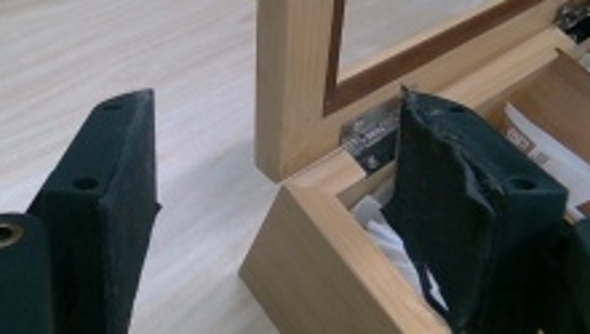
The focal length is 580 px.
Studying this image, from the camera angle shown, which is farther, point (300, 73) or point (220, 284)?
point (220, 284)

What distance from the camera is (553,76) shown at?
0.258 m

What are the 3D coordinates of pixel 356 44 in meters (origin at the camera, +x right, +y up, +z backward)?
(0.020, 0.040, -0.190)

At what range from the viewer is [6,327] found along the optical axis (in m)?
0.055

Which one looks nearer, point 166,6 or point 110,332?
point 110,332

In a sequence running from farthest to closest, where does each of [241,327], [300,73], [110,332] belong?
1. [241,327]
2. [300,73]
3. [110,332]

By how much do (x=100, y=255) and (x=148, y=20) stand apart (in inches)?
10.11

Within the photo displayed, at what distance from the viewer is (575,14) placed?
0.280 metres

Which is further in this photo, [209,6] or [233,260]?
[209,6]

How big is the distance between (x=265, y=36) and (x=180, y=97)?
137 mm

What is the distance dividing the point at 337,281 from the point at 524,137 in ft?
0.360

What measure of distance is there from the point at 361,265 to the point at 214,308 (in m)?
0.082

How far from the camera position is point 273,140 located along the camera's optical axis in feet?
0.584

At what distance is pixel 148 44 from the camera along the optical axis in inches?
11.71

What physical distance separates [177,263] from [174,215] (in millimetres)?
22

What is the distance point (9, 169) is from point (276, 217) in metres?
0.124

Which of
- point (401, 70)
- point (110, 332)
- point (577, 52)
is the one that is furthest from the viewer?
point (577, 52)

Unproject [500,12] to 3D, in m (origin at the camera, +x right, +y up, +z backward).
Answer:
(0.082, 0.063, -0.239)

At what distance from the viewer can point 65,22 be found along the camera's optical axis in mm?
290

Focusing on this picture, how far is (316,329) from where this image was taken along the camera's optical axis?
21.1 centimetres

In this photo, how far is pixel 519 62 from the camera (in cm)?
24.9

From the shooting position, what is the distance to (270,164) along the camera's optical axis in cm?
18.5

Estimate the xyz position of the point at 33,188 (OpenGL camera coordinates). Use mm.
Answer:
(-112, -9, -238)
